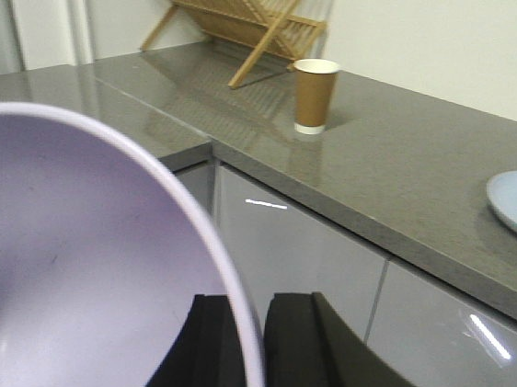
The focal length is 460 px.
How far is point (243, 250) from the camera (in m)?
0.98
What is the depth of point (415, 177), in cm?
80.5
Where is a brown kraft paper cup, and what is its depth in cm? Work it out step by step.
Position in the image: (315, 73)
Edges: (317, 59), (317, 132)
Size in the image = 132 - 59 = 73 px
Physical size: about 14.9 cm
Distance = focal length * physical size / size in the image = 460 * 14.9 / 73 = 93.9 cm
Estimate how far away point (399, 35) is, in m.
1.22
